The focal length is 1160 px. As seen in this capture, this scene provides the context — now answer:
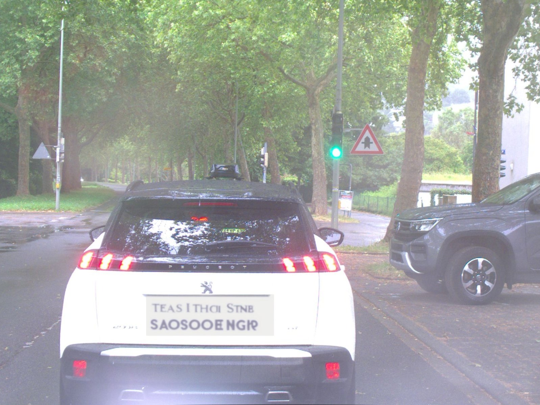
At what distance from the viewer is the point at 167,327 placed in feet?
20.2

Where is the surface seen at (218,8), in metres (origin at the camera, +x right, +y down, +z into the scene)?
(-2.00, -7.49, 45.03)

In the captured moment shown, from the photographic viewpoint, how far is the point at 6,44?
61.9m

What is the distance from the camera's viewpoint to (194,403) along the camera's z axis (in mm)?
6274

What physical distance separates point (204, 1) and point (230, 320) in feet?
132

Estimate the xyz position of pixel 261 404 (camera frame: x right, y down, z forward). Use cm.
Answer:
(-5, 109, 630)

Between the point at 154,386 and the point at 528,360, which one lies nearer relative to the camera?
the point at 154,386

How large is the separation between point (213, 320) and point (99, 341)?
25.4 inches

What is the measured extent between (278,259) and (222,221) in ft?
1.22

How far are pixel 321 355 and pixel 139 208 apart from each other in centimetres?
132

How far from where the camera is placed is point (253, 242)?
639cm

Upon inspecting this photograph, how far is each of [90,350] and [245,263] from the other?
3.23ft

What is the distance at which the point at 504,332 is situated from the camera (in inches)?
488

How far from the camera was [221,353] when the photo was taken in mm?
6357

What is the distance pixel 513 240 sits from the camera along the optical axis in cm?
1489

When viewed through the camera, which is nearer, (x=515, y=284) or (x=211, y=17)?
(x=515, y=284)

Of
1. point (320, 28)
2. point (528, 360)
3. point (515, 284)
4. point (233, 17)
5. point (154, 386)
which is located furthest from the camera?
point (233, 17)

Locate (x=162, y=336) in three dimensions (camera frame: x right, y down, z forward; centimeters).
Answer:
(-59, 73, 631)

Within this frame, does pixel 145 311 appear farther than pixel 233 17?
No

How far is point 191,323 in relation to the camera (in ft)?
20.7

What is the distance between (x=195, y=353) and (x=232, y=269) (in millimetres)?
499

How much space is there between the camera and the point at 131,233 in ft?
21.1

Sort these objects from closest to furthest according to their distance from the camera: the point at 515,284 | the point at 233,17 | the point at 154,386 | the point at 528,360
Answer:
the point at 154,386
the point at 528,360
the point at 515,284
the point at 233,17
